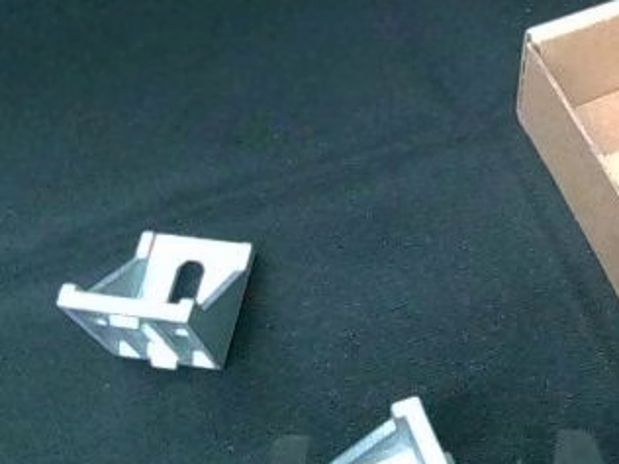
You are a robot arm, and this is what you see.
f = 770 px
Query: Does the point at [553, 6] appear closer to the camera than the point at [394, 335] in this picture? (yes/no)
Result: no
Query: Given 5in, is the point at [333, 79] nearer the camera than that? (yes/no)
Result: no
Query: Could you check which is nearer to the camera, the point at [298, 363] or the point at [73, 120]?
Result: Looks like the point at [298, 363].
Query: How much distance separates the camera from the point at [161, 247]?
Result: 9.6in, roughly.
